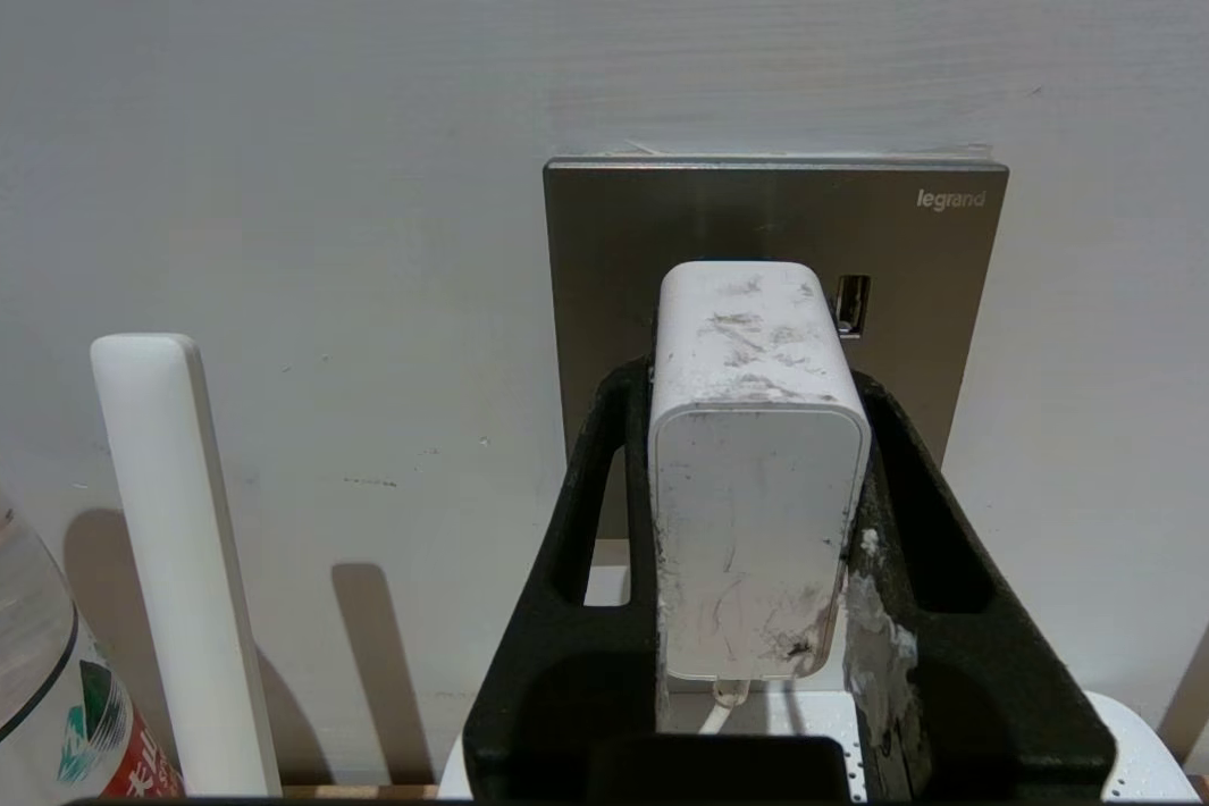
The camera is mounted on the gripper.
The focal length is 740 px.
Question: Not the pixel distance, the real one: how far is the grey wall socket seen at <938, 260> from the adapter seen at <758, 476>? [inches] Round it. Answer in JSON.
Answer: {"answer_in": 3}

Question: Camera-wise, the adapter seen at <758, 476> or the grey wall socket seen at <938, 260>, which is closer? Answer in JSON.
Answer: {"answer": "adapter"}

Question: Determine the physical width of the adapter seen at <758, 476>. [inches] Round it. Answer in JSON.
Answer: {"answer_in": 1}

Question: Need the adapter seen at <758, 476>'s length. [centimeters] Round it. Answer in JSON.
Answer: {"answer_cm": 7}

